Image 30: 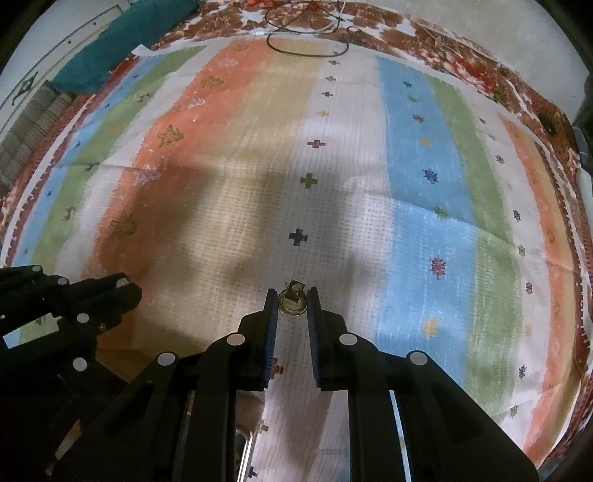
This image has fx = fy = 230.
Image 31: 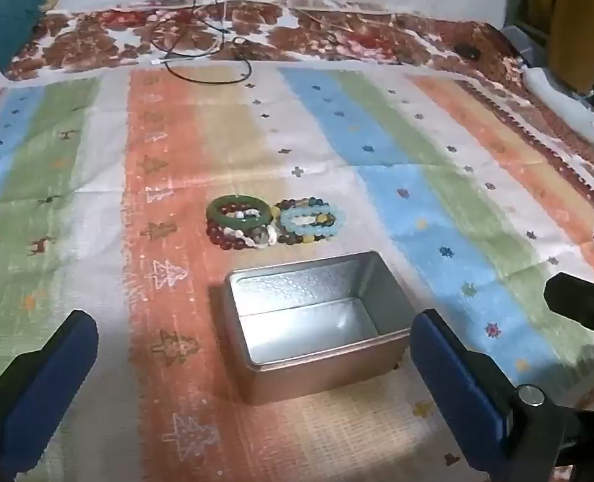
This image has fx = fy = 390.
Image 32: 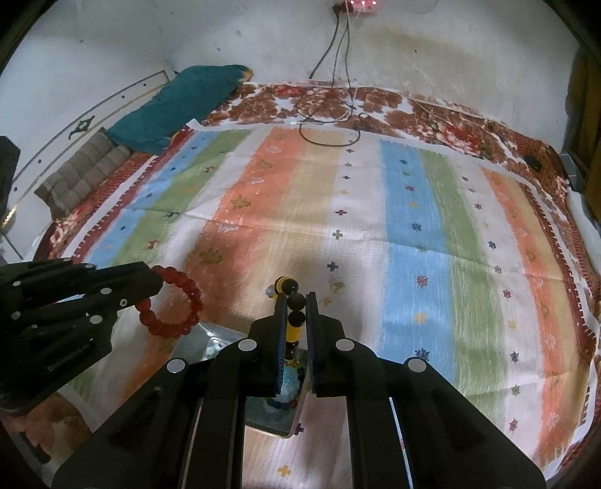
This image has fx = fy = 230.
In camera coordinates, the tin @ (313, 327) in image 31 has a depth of 354 mm.
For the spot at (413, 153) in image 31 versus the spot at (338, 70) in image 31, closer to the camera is the spot at (413, 153) in image 31.
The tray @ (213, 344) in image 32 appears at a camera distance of 257 mm.
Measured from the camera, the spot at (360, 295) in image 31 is 381 mm away.
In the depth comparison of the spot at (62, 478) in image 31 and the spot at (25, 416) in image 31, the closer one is the spot at (25, 416) in image 31.
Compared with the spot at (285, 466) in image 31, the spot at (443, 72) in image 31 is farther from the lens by 736 mm.
